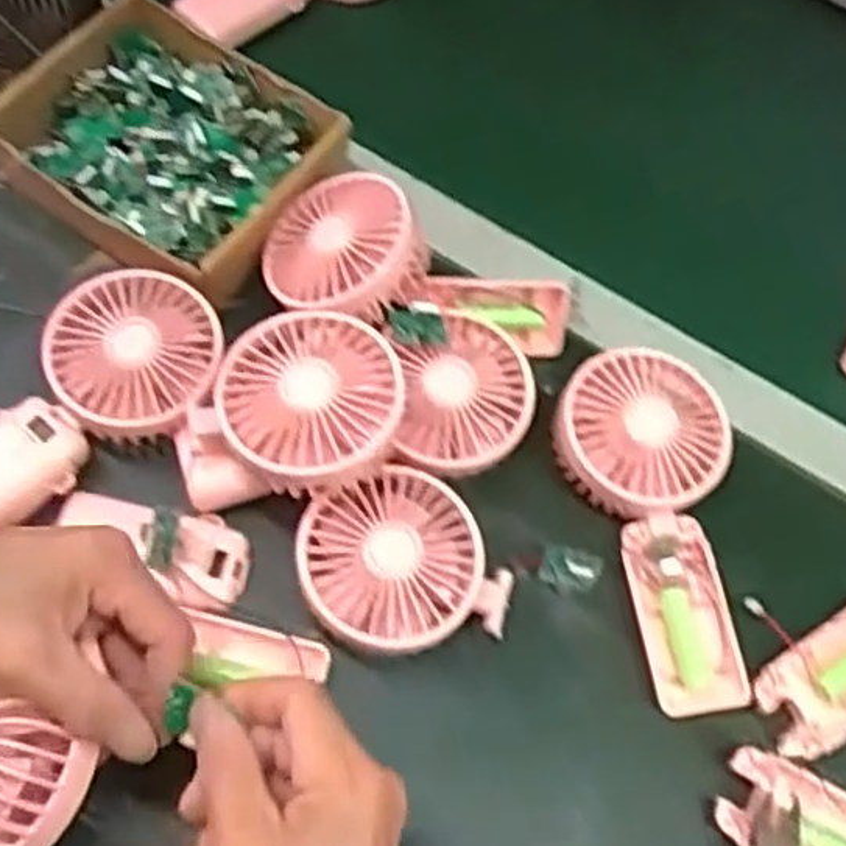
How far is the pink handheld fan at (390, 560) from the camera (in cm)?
48.8
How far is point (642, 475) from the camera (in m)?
0.506
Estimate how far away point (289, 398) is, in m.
0.455
